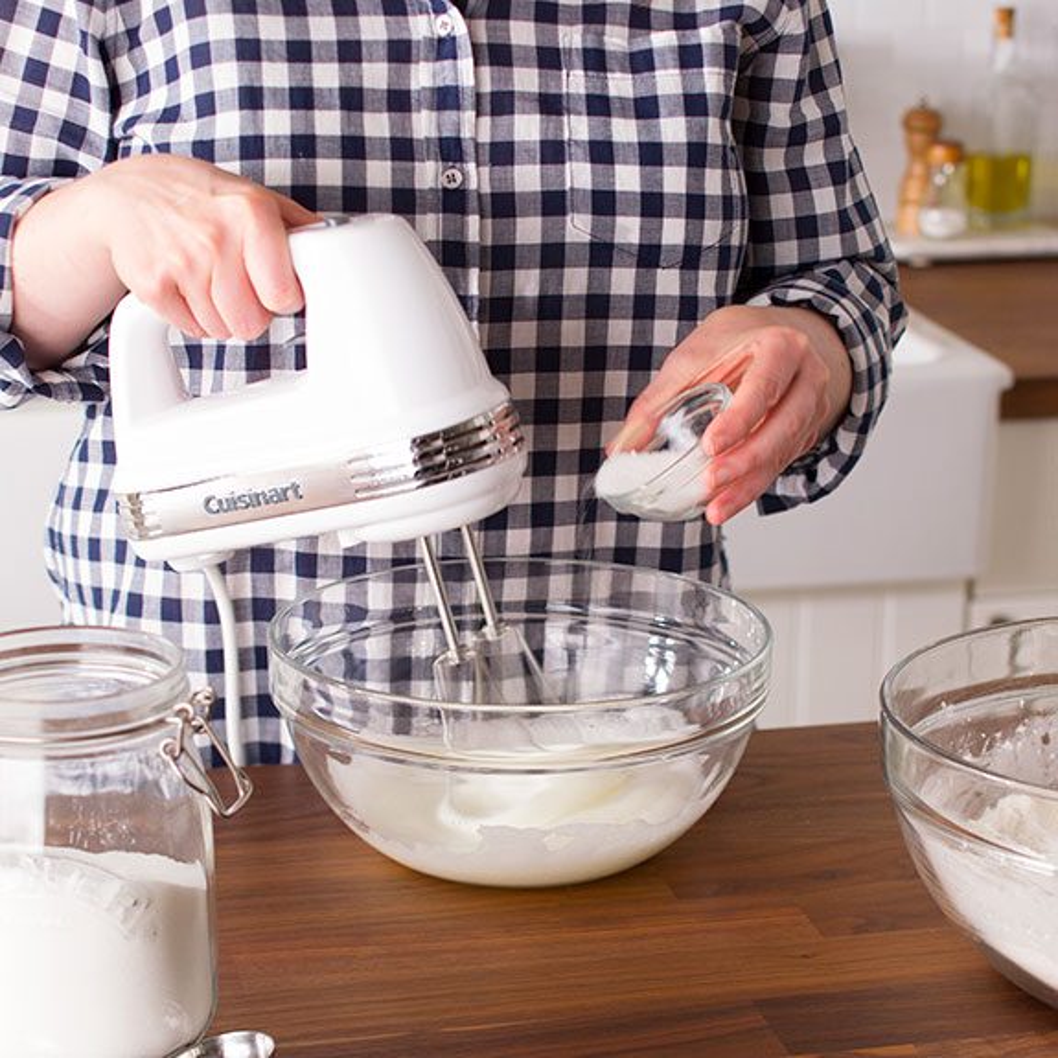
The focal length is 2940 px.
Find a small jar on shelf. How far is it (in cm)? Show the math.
Pixel: (944, 192)
Edges: (941, 238), (948, 140)
Apparent size = sqrt((948 - 941)**2 + (238 - 140)**2) = 98 px
Actual size ~ 10.4 cm
Distance = focal length * actual size / apparent size = 2940 * 10.4 / 98 = 312.0 cm
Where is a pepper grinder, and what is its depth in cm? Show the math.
Pixel: (915, 164)
Edges: (906, 234), (924, 100)
Apparent size = sqrt((924 - 906)**2 + (234 - 100)**2) = 135 px
Actual size ~ 14.5 cm
Distance = focal length * actual size / apparent size = 2940 * 14.5 / 135 = 315.8 cm
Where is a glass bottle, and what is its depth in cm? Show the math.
Pixel: (1001, 137)
Edges: (998, 227), (1011, 8)
Apparent size = sqrt((1011 - 998)**2 + (227 - 8)**2) = 219 px
Actual size ~ 23.7 cm
Distance = focal length * actual size / apparent size = 2940 * 23.7 / 219 = 318.2 cm
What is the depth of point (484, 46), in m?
1.91
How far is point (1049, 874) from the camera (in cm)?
155.0
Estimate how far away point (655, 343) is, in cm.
198.3
